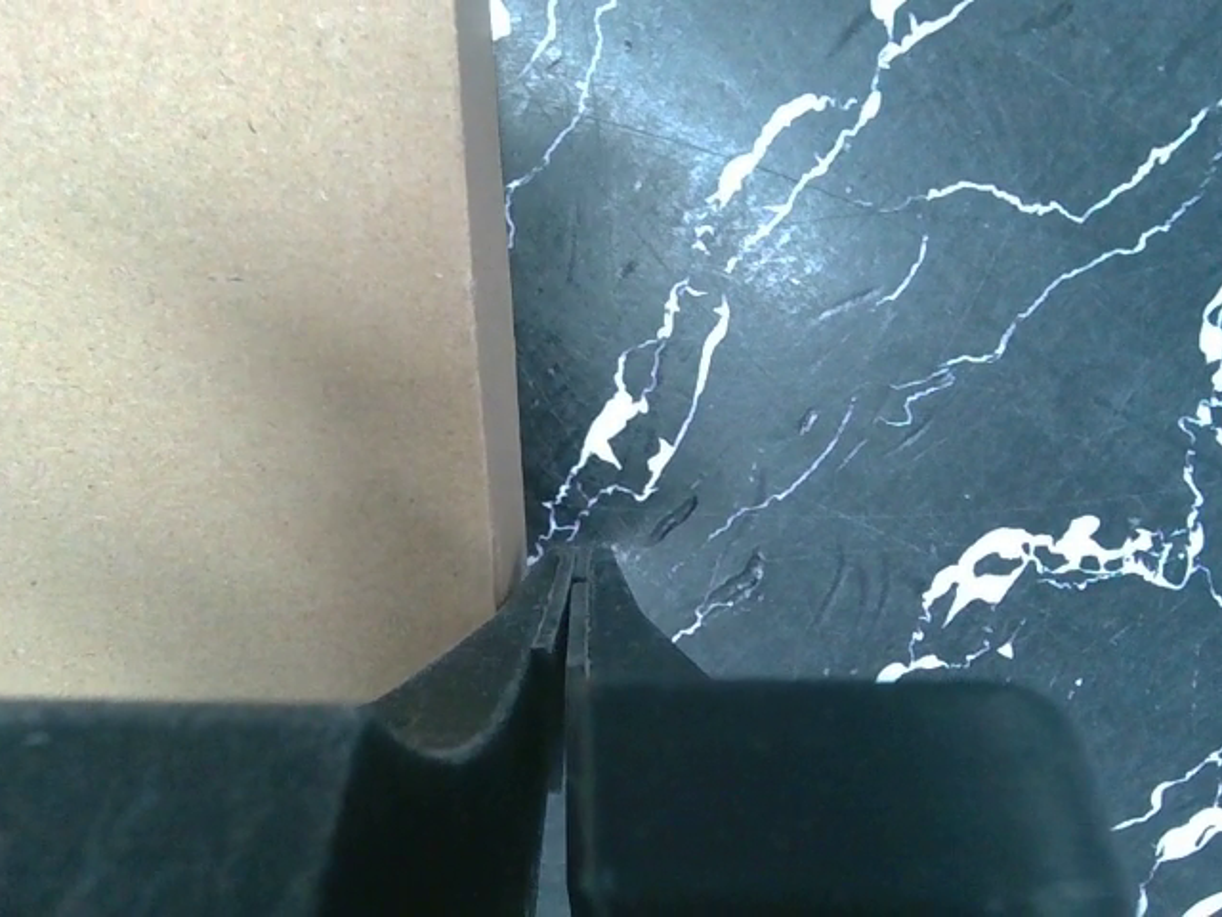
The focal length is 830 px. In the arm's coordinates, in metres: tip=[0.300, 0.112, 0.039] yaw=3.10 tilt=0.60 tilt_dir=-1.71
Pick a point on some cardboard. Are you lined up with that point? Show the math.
Cardboard: at (165, 478)
Where the gripper would land, going straight down: (566, 518)
Offset right in the picture ≈ -0.078 m
Offset up in the picture ≈ 0.012 m
Picture right, in the arm's axes = (cos(yaw), sin(yaw)) = (cos(3.10), sin(3.10)) = (-0.999, 0.042)
Picture up, in the arm's axes = (-sin(yaw), cos(yaw)) = (-0.042, -0.999)
Move = offset right × picture right + offset up × picture up = -0.078 × (-0.999, 0.042) + 0.012 × (-0.042, -0.999) = (0.077, -0.015) m
Target = tip + move = (0.300, 0.112) + (0.077, -0.015) = (0.377, 0.097) m
Distance to move = √(0.077² + (-0.015)²) = 0.078 m
Lined up (within 0.02 m)? 0.078 ≥ 0.02, so no
